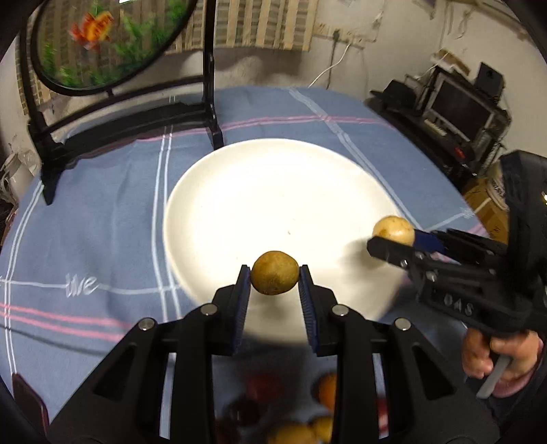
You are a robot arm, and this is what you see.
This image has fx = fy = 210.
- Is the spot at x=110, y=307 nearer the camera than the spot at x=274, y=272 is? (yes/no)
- no
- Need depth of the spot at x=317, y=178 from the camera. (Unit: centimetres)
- about 27.8 cm
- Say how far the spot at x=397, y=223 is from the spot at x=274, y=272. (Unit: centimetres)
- about 11.3 cm
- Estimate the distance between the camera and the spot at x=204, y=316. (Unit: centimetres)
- about 7.3 cm
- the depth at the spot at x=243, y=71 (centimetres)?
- about 81.7 cm
